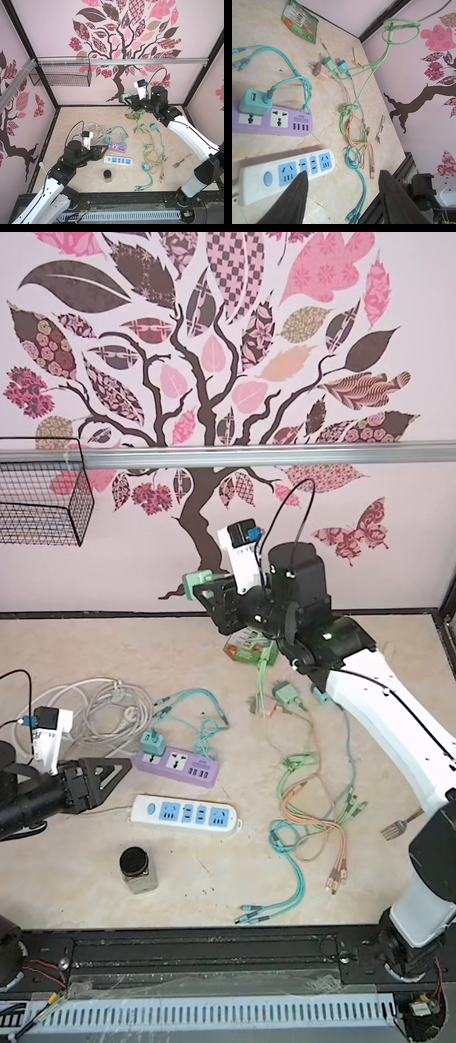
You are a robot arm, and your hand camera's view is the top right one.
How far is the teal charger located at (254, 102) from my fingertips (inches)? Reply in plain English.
The teal charger located at (254, 102) is located 7 in from the end effector's fingertips.

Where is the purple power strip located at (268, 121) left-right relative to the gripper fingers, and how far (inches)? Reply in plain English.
Lining my fingers up with the purple power strip located at (268, 121) takes a sideways move of 6 in left.

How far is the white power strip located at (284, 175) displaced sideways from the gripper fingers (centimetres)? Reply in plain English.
Centering the tool tip on the white power strip located at (284, 175) calls for a sideways translation of 10 cm left.

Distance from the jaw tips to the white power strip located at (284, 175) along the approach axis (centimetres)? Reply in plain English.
To be level with the white power strip located at (284, 175), the gripper must still advance 10 cm.

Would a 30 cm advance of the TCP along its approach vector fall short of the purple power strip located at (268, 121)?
no

